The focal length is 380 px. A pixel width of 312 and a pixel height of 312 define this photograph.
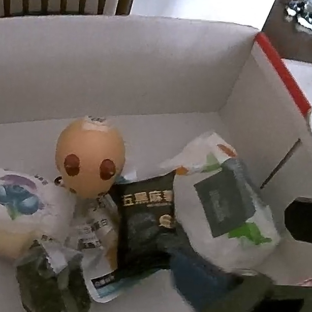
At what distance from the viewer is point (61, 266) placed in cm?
19.4

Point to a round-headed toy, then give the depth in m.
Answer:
(89, 158), 0.226 m

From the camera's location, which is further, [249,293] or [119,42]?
[119,42]

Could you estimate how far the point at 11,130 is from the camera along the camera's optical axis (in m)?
0.313

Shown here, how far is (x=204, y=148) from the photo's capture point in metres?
0.297

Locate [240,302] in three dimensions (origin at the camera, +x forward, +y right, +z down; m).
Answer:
(0.084, 0.021, 0.034)

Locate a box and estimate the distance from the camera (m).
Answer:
[88,65], 0.294 m

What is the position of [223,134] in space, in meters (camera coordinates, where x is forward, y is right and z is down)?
(0.383, 0.069, -0.021)

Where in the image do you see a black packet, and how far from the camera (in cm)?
(144, 223), 24.5 cm

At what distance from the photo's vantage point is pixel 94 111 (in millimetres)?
340

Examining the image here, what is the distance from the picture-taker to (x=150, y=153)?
1.122 feet

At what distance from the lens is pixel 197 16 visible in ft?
3.986

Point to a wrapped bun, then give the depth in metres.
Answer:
(13,213), 0.222 metres

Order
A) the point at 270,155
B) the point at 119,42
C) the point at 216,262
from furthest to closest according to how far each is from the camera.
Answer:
1. the point at 270,155
2. the point at 119,42
3. the point at 216,262

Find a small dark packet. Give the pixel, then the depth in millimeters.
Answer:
(53,286), 193 millimeters

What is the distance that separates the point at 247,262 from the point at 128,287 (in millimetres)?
91

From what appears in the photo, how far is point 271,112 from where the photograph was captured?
0.318 m

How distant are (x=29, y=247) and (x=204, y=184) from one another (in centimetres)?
13.5

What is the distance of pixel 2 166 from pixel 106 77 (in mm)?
114

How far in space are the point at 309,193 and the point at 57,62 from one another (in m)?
0.221

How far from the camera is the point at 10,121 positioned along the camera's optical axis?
31.4 cm

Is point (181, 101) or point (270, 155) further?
point (181, 101)
